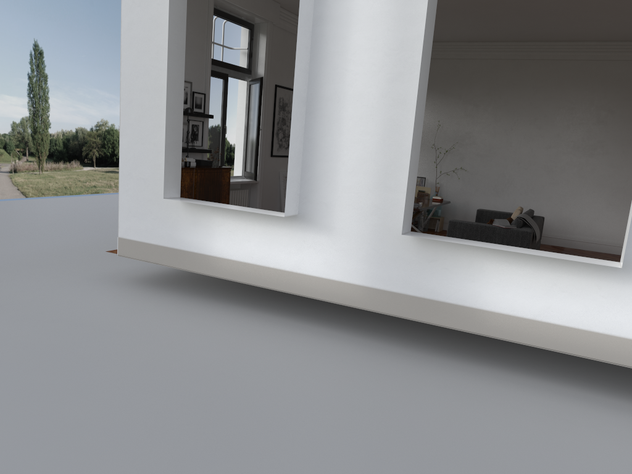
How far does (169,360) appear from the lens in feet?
16.5

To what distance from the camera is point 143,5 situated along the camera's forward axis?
6534 millimetres

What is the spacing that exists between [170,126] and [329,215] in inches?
85.6

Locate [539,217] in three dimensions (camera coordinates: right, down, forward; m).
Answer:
(4.14, -0.58, 10.12)

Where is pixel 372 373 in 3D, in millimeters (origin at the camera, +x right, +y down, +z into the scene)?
(528, 1162, 5120)

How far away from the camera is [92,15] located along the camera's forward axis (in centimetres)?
1026

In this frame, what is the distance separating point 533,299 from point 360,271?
171 centimetres

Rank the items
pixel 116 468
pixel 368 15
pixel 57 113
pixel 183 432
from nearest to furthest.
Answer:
pixel 116 468 < pixel 183 432 < pixel 368 15 < pixel 57 113

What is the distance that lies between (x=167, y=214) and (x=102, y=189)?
5.04 metres

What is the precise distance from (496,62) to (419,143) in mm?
7177

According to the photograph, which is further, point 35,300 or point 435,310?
point 35,300

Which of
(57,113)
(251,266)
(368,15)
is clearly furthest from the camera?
(57,113)

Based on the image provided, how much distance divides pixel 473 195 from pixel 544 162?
1.56m

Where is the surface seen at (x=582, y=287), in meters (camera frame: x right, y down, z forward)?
(2.35, 0.34, 4.82)

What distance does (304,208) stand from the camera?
5939mm

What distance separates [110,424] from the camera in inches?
152

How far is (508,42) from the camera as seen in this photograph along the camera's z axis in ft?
36.4

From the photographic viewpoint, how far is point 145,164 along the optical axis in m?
6.85

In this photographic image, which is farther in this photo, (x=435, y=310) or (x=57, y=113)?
(x=57, y=113)

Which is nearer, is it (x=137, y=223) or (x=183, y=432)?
(x=183, y=432)

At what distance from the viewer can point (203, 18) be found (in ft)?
26.4

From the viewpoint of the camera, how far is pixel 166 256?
6902 mm

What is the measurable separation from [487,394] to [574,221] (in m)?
7.39
